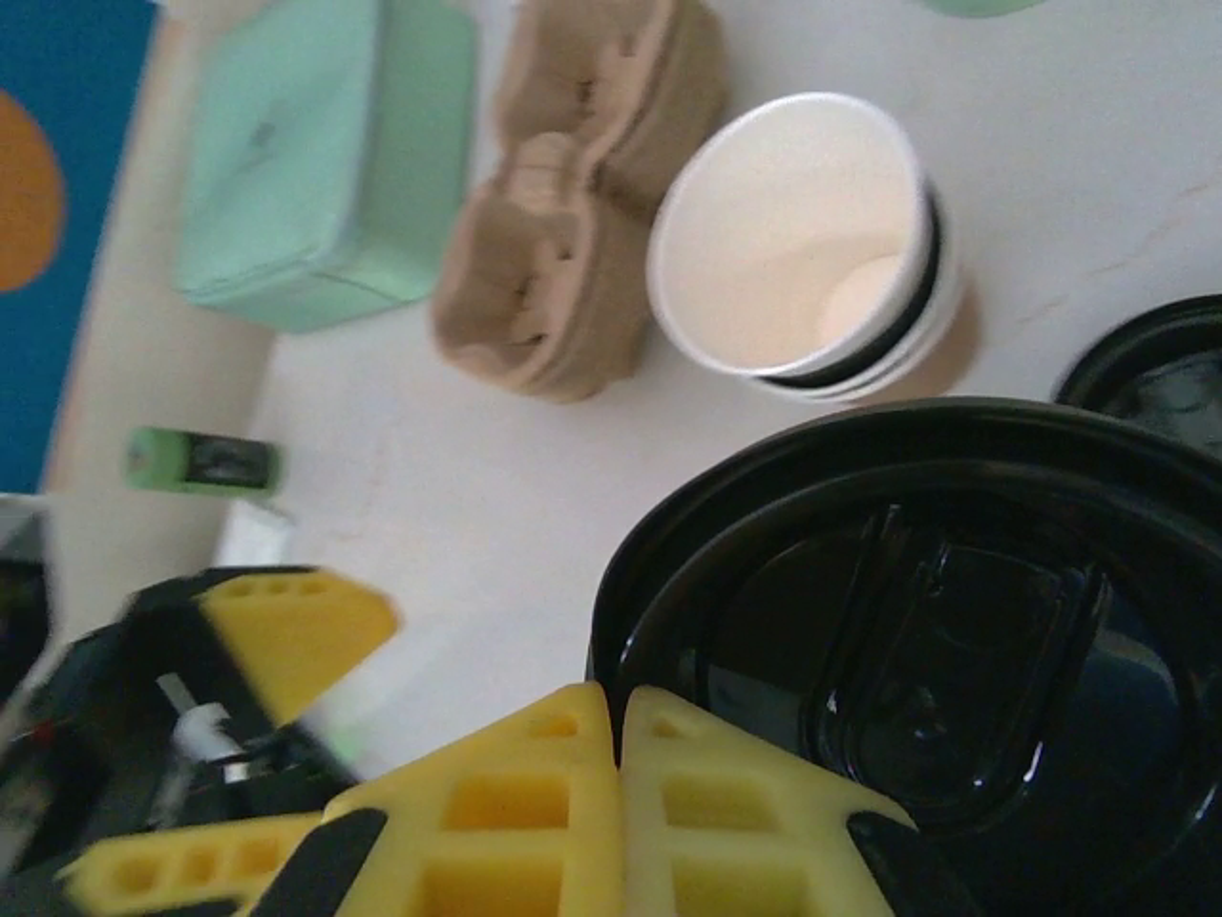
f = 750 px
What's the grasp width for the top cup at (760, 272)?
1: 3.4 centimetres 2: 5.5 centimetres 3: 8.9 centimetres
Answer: 3: 8.9 centimetres
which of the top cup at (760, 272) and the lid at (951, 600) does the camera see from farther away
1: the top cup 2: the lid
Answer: 1: the top cup
